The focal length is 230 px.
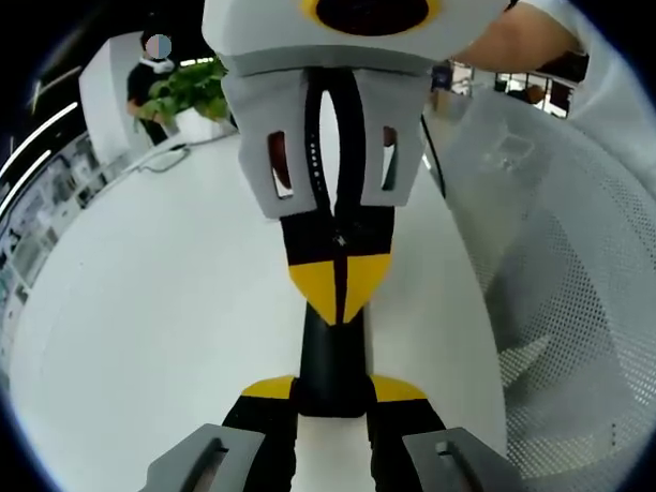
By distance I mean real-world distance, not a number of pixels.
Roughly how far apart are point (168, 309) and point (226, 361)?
8.5cm

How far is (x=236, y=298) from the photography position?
169 mm

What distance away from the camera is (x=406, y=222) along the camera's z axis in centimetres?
21.7

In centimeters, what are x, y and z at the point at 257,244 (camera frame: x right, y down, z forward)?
(-6.8, -0.2, 21.2)

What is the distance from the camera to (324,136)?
434mm

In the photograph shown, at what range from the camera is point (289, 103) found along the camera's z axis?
0.233 ft

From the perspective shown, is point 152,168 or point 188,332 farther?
point 152,168

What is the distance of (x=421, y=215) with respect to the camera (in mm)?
224

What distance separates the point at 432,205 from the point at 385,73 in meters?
0.196

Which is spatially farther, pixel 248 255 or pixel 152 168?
pixel 152 168

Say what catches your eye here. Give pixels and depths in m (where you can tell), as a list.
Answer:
- round white table (140, 309)
- slim black bar-shaped remote control (333, 352): 0.122 m
- green leafy plant (190, 84)
- white mesh-backed chair (560, 266)

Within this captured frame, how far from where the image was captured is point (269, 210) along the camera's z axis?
0.297 ft

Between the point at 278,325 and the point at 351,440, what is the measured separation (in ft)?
0.301

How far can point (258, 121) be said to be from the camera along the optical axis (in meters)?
0.073

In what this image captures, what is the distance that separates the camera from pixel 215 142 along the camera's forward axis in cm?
54.5

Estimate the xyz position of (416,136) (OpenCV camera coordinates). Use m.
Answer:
(0.037, -0.048, 0.085)

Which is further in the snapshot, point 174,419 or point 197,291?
point 197,291

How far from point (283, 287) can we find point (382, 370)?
96 millimetres
